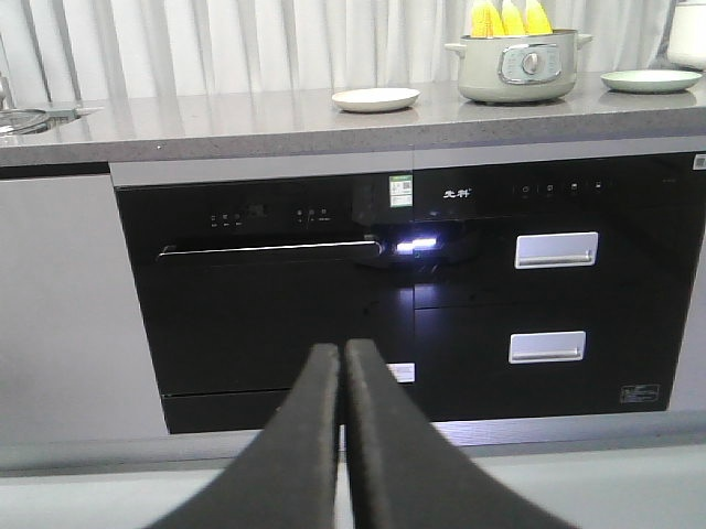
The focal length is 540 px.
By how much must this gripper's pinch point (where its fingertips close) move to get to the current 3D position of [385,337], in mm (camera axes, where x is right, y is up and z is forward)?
(102, -182, 1091)

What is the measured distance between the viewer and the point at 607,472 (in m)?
1.27

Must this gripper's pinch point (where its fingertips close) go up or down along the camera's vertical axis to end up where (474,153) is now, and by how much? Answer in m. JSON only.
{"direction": "up", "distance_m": 0.200}

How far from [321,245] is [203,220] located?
24.1cm

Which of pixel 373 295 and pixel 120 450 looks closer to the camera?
pixel 373 295

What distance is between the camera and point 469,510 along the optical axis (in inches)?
2.39

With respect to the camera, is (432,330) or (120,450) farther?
(120,450)

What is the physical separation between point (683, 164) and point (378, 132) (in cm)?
59.2

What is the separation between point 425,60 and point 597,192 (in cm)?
71.4

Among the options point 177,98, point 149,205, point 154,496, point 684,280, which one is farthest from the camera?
point 177,98

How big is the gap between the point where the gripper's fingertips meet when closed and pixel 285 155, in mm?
955

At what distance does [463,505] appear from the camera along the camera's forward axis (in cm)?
6.2

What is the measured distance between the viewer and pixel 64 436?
1.31 metres

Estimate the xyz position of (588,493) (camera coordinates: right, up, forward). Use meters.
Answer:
(0.551, -0.555, 1.220)

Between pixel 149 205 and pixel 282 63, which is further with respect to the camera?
pixel 282 63

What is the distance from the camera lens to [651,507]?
3.838 feet

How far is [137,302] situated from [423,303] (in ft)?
1.99

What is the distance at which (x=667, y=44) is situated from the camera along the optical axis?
1.52 m

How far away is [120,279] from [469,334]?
0.75 metres

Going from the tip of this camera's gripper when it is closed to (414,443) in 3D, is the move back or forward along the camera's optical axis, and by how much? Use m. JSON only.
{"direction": "back", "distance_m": 0.043}

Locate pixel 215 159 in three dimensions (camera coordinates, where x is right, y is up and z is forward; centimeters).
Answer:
(-23.7, 15.9, 105.1)

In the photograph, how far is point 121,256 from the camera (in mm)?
1119

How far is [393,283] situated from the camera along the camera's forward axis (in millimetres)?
1159

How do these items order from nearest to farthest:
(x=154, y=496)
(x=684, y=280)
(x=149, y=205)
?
(x=149, y=205) < (x=684, y=280) < (x=154, y=496)

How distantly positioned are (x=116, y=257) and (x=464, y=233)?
71.1cm

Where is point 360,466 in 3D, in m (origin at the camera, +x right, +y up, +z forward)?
(0.003, -0.036, 0.088)

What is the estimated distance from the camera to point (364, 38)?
156.3 centimetres
